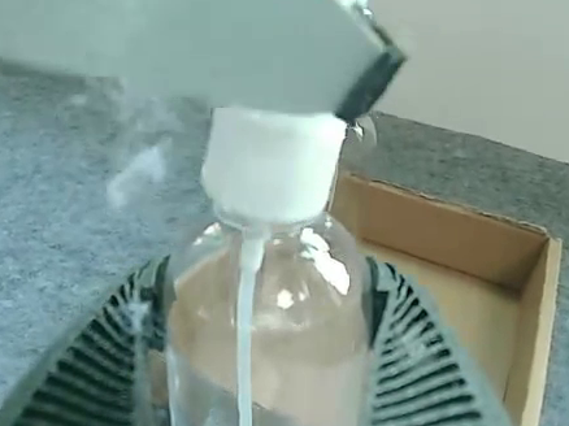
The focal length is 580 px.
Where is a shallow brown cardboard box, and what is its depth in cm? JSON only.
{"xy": [487, 266], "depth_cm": 31.4}
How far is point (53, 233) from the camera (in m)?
0.336
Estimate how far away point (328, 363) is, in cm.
10.2
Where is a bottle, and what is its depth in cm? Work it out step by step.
Pixel: (268, 292)
Endpoints: (165, 289), (369, 289)
Size in the image = 369 - 165 = 204 px
Real size: about 3.7 cm
Distance from the camera = focal length * real size / size in the image = 580 * 3.7 / 204 = 10.5 cm
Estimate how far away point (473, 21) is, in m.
0.423
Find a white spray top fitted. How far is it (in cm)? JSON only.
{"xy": [268, 172], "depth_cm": 8.9}
